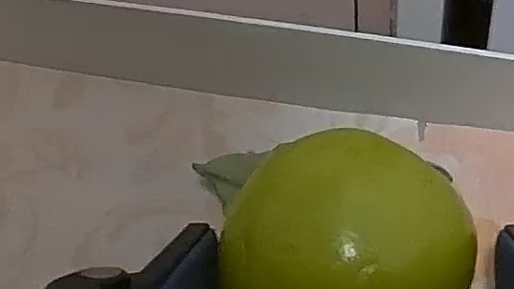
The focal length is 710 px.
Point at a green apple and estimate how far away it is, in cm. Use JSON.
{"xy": [350, 248], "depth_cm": 11.8}
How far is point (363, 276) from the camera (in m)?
0.117
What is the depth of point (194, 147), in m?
0.208
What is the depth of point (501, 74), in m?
0.187
